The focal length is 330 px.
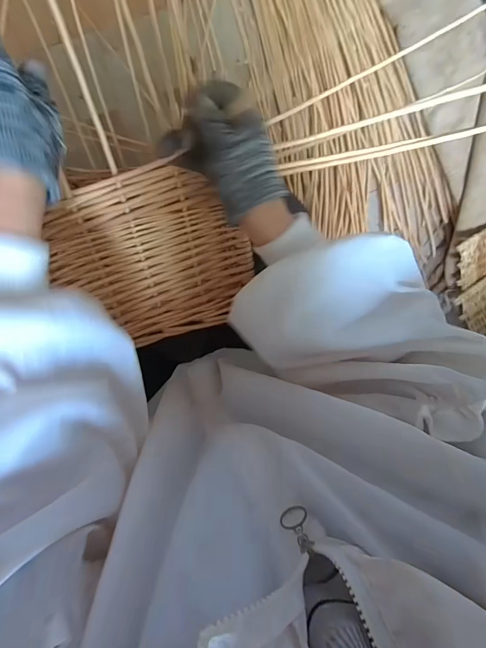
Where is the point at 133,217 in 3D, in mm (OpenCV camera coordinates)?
(-122, -119, 368)

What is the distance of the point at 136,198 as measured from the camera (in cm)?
36.0

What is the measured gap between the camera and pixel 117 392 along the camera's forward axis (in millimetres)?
308

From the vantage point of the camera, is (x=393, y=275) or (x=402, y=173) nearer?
(x=393, y=275)

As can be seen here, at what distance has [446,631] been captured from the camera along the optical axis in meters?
0.141

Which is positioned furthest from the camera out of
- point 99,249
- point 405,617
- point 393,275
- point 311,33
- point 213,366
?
point 311,33

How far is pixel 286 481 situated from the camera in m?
0.263

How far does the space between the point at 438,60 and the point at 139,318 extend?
98.3 centimetres

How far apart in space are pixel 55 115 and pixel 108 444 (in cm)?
25.4

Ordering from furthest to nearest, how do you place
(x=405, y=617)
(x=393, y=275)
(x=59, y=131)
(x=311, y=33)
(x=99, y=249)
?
(x=311, y=33) > (x=99, y=249) > (x=393, y=275) > (x=59, y=131) > (x=405, y=617)

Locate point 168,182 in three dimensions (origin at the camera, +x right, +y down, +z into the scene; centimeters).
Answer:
(-8.1, -15.3, 35.9)

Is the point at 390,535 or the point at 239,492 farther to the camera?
the point at 239,492

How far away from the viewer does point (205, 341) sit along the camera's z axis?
21.51 inches

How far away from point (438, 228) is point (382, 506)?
93.4 centimetres

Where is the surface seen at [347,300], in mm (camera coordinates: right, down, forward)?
(91, -20, 286)

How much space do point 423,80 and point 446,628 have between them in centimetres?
110.9

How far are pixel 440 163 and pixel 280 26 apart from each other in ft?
1.801

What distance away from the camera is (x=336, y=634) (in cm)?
15.9

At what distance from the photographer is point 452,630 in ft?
0.458

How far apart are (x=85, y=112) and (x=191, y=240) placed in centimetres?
70.7

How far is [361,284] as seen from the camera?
28.6 centimetres

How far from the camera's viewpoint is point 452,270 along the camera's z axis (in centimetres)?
90.1

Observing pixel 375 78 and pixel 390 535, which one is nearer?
pixel 390 535
